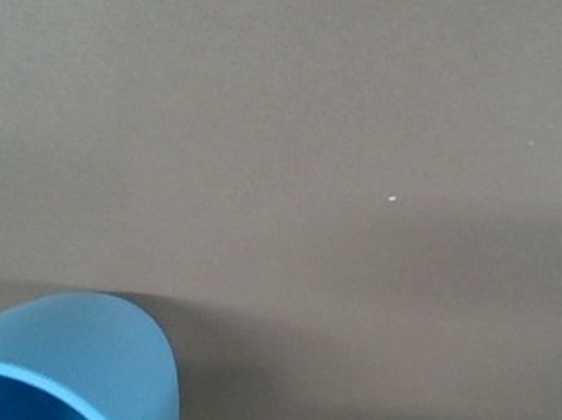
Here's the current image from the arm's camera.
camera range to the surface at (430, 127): 0.249 meters.
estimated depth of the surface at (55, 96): 0.255 meters.
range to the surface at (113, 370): 0.190 meters.
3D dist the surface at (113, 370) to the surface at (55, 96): 0.107 meters.
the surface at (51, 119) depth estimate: 0.257 meters.
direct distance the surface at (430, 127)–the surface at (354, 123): 0.025 meters.
